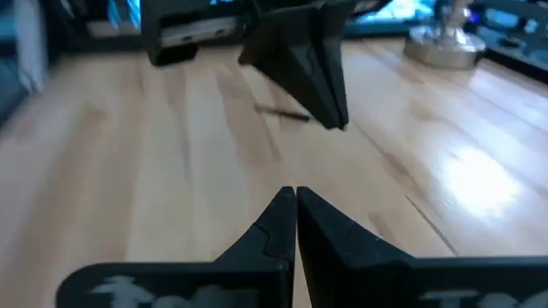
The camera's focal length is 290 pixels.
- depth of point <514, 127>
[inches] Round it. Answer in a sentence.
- In this image, the depth of point <514, 127> is roughly 13 inches.
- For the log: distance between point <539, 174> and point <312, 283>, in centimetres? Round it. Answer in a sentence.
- Measured point to point, point <539, 174> and point <312, 283> are 31 centimetres apart.
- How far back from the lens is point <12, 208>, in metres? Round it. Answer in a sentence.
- Measured from the camera, point <12, 208> is 0.22 metres away.
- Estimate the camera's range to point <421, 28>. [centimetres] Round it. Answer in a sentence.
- The depth of point <421, 28> is 53 centimetres.
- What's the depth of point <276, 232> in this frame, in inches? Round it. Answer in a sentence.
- The distance between the lens and point <276, 232> is 3 inches.
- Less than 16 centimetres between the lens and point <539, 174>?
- nope
